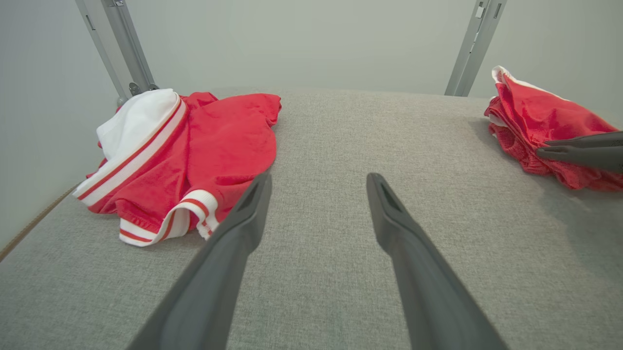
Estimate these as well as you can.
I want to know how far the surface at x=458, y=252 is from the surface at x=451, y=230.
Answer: 2.0 cm
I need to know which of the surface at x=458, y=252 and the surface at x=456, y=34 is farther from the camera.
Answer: the surface at x=456, y=34
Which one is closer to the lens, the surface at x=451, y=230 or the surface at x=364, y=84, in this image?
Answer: the surface at x=451, y=230
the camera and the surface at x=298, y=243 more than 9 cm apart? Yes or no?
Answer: yes
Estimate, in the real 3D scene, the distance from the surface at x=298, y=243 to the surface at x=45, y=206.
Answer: 63.5 cm
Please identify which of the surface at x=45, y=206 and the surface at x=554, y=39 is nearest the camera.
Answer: the surface at x=45, y=206
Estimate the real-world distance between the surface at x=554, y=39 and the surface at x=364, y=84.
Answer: 52.7 cm
